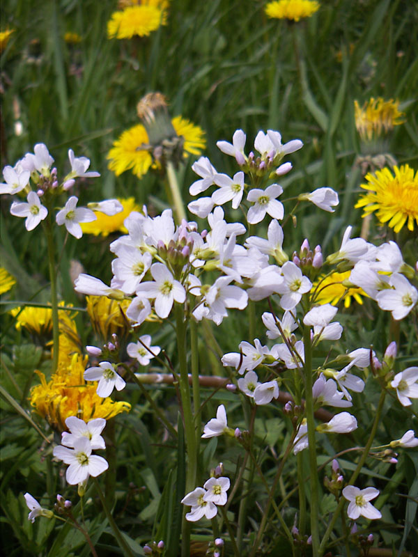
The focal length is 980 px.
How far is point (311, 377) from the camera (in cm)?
34.7
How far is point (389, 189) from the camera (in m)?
0.499
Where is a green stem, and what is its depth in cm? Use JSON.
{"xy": [311, 438], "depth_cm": 35.2}
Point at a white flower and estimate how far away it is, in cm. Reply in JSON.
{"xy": [80, 461], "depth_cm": 35.0}
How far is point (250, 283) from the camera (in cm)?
33.6
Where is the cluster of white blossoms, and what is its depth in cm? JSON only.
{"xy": [81, 450], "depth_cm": 35.0}
